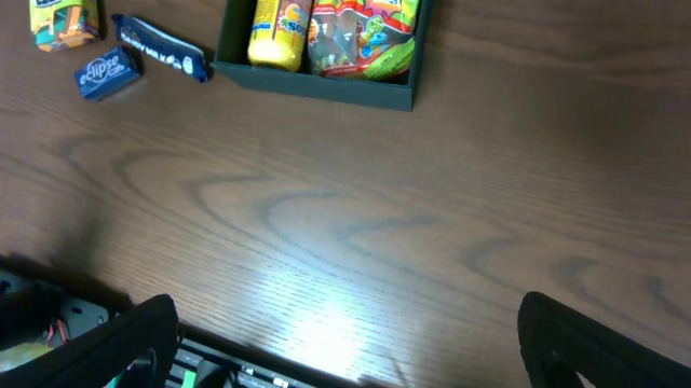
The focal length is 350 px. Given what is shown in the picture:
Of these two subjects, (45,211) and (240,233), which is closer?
(240,233)

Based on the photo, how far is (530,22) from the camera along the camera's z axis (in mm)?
368

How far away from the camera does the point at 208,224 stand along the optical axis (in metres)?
0.426

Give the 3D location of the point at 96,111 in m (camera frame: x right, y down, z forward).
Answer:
(-0.326, -0.108, 0.460)

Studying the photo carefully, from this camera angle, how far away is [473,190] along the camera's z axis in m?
0.372

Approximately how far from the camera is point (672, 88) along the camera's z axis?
0.342m

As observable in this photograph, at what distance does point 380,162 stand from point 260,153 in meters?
0.143

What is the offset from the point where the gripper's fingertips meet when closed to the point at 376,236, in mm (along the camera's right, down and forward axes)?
(38, 14, 294)

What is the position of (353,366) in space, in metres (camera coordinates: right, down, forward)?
(0.013, 0.194, 0.387)

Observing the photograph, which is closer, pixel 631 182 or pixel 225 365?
pixel 631 182

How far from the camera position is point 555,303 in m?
0.083

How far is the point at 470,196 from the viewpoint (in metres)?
0.372

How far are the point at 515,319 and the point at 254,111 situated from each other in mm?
370

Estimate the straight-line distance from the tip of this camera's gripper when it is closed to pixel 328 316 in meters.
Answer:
0.318

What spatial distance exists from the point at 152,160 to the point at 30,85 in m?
0.222

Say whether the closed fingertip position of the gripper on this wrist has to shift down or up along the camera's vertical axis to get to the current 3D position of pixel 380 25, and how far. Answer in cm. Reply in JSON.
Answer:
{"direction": "up", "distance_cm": 19.9}

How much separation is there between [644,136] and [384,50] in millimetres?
272

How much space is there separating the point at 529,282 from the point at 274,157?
309 mm

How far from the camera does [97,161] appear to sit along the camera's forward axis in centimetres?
45.7

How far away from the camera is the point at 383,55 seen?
33.6cm

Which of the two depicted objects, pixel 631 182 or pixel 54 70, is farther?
pixel 54 70

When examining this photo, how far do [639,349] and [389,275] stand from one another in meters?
0.328

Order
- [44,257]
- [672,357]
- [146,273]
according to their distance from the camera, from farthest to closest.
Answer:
[44,257] > [146,273] > [672,357]

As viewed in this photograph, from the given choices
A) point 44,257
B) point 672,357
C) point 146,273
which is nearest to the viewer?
point 672,357

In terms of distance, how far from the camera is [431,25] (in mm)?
387

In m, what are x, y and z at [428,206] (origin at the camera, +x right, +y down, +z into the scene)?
(0.093, 0.015, 0.380)

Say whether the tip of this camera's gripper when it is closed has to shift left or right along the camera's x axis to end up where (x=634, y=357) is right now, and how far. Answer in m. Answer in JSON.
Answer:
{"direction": "right", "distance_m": 0.051}
